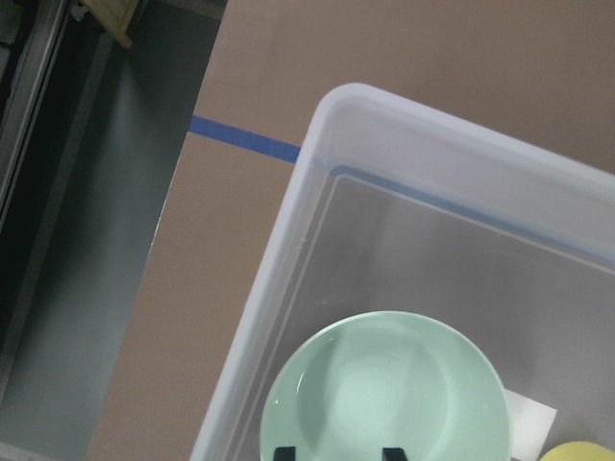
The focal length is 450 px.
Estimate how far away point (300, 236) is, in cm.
25.6
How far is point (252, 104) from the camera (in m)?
0.259
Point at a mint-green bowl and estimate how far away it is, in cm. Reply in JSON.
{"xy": [381, 379], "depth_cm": 25.6}
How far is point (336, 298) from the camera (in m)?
0.258
